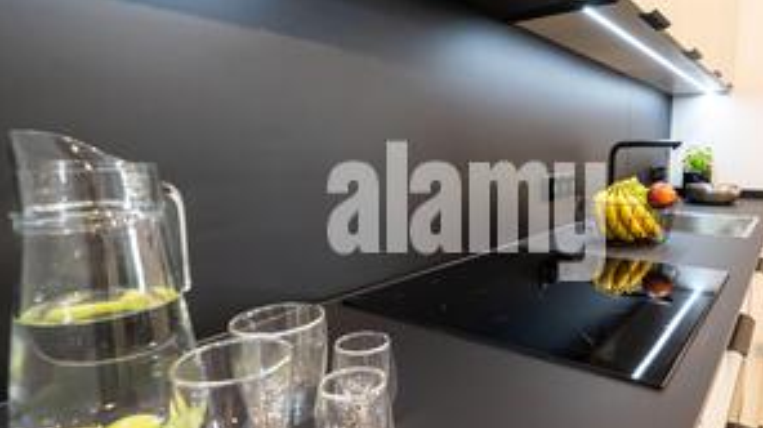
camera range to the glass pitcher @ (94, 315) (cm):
45.0
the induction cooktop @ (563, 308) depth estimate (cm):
78.0
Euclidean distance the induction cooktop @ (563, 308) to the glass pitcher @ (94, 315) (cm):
53.9
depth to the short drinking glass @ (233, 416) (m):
0.432
